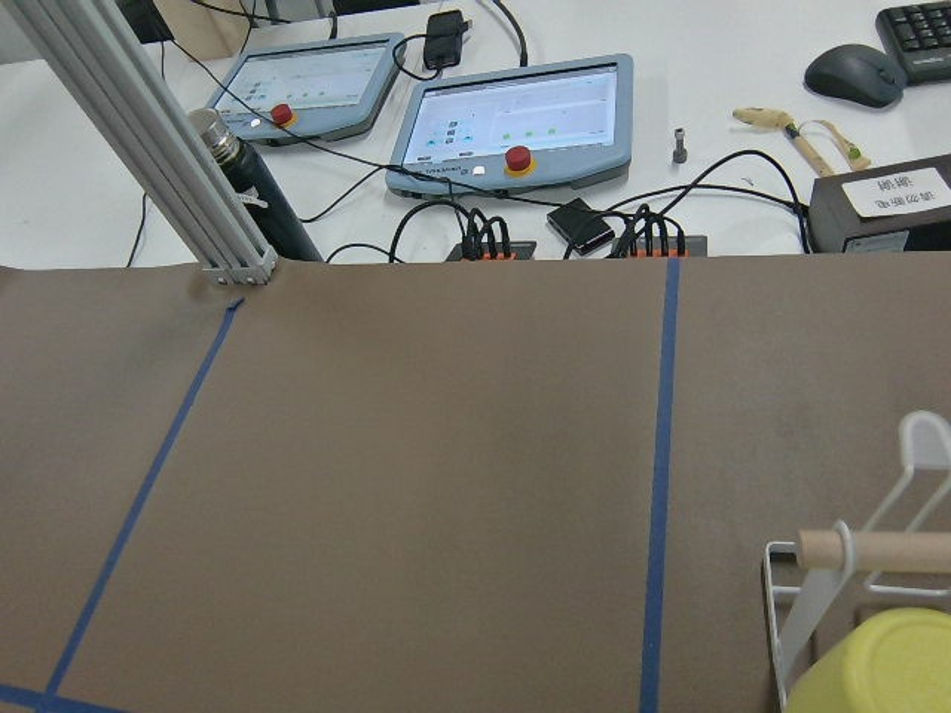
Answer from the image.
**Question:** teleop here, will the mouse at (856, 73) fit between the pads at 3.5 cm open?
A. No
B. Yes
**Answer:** A. No

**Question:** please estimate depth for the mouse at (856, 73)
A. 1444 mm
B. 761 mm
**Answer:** B. 761 mm

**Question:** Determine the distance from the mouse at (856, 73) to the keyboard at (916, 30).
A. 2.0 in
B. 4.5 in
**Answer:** B. 4.5 in

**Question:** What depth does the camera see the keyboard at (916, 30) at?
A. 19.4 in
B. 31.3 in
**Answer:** B. 31.3 in

